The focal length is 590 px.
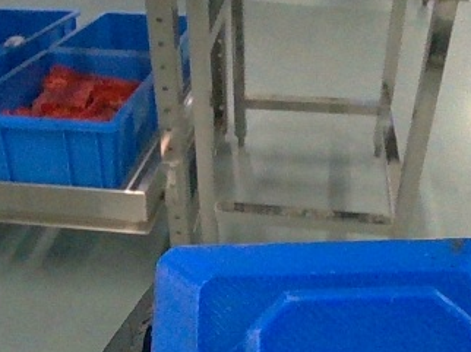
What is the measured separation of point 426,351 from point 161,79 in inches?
45.80

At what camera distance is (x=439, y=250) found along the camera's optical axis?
0.074 meters

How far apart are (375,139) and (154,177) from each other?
967 mm

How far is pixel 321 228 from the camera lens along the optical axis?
143.4 cm

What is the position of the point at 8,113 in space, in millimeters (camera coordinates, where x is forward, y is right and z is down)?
(1398, -530, -147)

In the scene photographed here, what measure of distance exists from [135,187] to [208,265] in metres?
1.215

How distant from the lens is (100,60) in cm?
159.1

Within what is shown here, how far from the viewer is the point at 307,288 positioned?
0.230ft

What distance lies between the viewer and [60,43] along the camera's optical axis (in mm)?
1681

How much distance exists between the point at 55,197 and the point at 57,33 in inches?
32.43

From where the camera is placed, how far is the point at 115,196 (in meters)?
1.239

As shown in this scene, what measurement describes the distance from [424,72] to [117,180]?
2.166 feet

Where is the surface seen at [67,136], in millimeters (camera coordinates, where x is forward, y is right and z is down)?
(1190, -333, -79)

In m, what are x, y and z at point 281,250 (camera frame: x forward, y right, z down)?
(0.074, 0.006, 0.009)

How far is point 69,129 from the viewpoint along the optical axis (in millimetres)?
1174

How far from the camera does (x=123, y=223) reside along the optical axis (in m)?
1.266

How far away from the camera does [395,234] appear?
141.1cm
